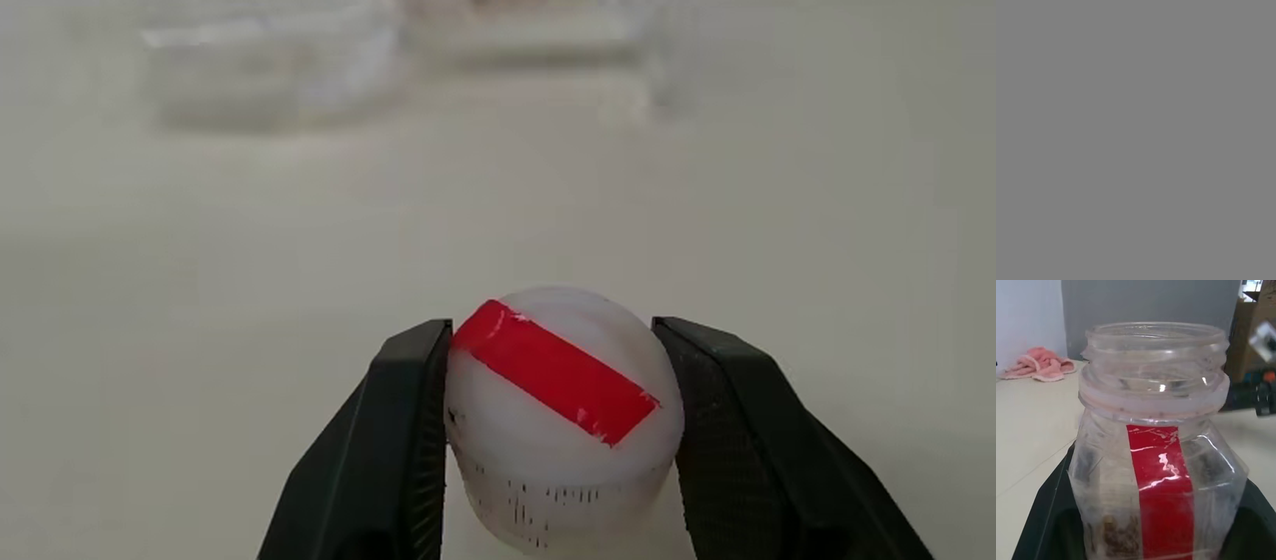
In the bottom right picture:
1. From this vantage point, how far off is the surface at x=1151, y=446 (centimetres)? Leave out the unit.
6.1
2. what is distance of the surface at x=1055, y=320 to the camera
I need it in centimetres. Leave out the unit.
76.8
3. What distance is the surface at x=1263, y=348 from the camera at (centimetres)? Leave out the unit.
27.4
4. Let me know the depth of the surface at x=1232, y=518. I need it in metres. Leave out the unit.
0.065
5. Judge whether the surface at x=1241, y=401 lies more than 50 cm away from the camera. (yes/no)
No
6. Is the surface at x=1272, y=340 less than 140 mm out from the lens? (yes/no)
No
